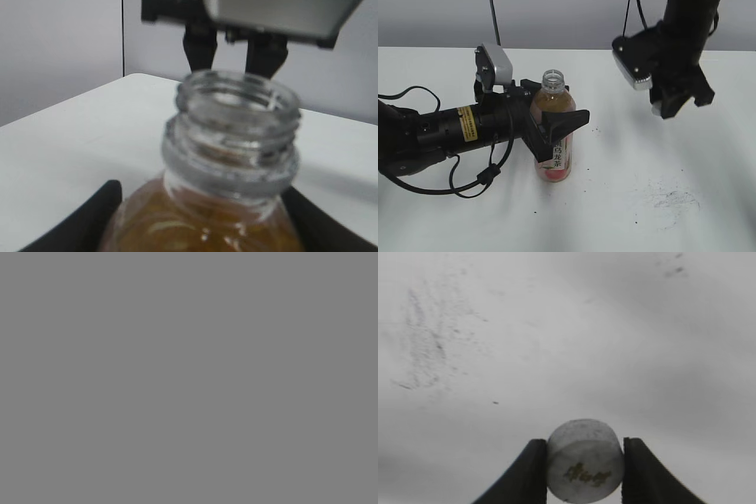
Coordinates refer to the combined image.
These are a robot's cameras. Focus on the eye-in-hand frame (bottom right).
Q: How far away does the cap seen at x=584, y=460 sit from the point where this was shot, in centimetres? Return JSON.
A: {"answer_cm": 10.8}
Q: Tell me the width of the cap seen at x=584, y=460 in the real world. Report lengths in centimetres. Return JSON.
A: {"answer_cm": 2.6}
